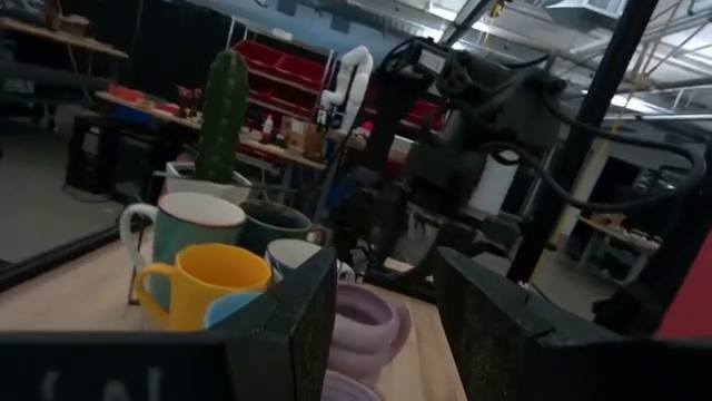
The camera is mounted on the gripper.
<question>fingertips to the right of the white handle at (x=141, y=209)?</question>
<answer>yes</answer>
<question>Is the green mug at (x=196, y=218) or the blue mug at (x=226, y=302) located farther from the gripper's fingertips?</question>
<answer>the green mug</answer>
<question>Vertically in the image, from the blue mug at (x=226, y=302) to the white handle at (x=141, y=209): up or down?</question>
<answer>up</answer>
